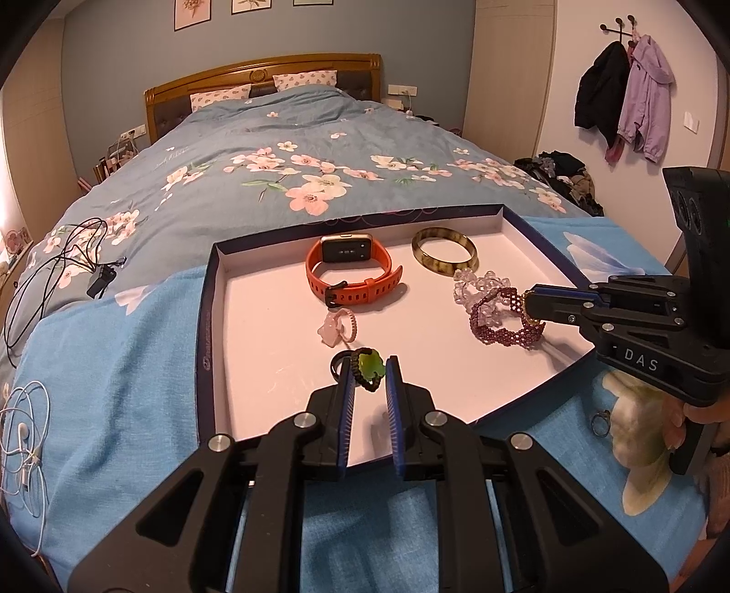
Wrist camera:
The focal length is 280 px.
true distance pixel (398, 174) to pixel (192, 324) (inches): 22.9
farther from lens, pixel (251, 256) or pixel (170, 265): pixel (170, 265)
additional distance pixel (398, 174) beyond pixel (163, 418) (inches): 19.8
